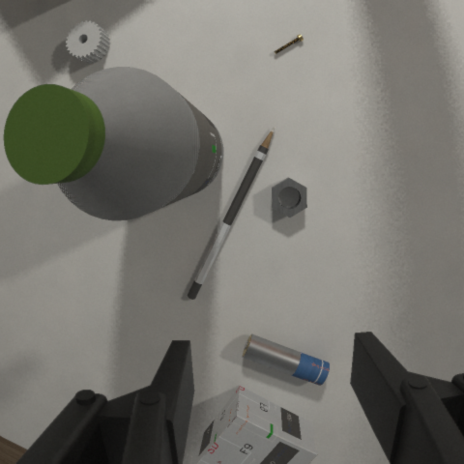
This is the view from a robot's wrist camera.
Question: Compared with the jaws, is the gear seen at (88, 42) on the left or the right?
Answer: left

Question: How far forward along the tool axis does the battery seen at (285, 360) sit relative to the gripper's fingertips?
Answer: approx. 177 mm

Question: Determine the lateral and vertical displacement of the end effector required to align it with the bolt seen at (291, 43) in the gripper's frame.
Answer: 32 mm to the right; 150 mm up

Question: I need to point straight at the nut seen at (298, 206). How much left/right, how much up/down?
Answer: 35 mm to the right; 25 mm up

Question: How far must I push the gripper forward so the fingertips line up with the gear seen at (88, 42)?
Answer: approx. 194 mm

Question: Would you say the pencil seen at (230, 216) is less than 100 mm from the gripper's fingertips? (yes/no)
Answer: no

Question: how far till the fingertips are even with the bottle seen at (133, 149)
Answer: approx. 33 mm

